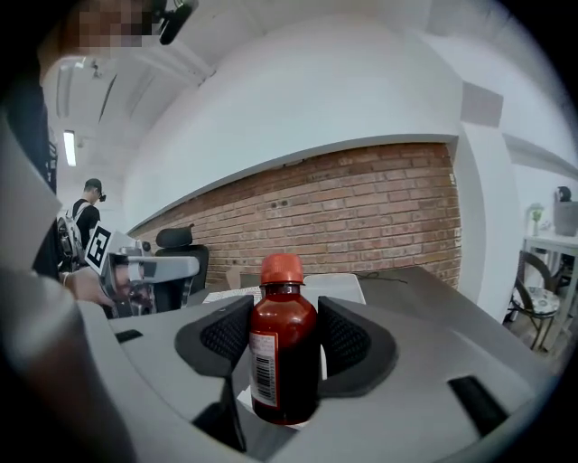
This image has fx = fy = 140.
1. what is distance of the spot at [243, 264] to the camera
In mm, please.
979 millimetres.
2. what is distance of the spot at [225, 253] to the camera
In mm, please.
1041 millimetres.
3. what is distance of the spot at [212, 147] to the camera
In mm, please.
857 millimetres.
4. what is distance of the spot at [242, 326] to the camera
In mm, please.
74 millimetres.
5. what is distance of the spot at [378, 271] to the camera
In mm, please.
638 millimetres.
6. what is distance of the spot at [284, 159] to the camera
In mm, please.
717 millimetres.
